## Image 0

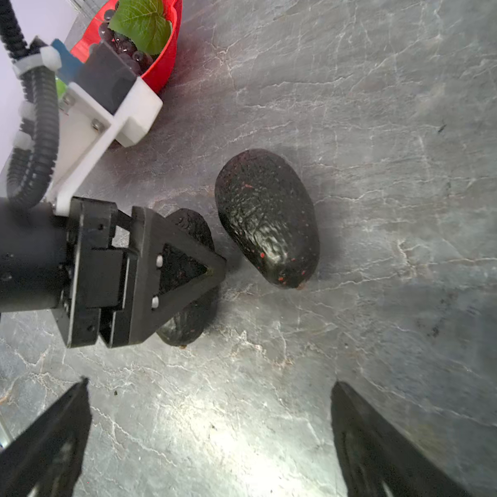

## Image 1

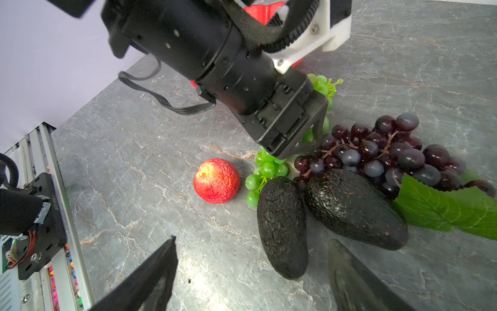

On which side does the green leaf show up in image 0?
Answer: Left
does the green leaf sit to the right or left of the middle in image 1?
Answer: Right
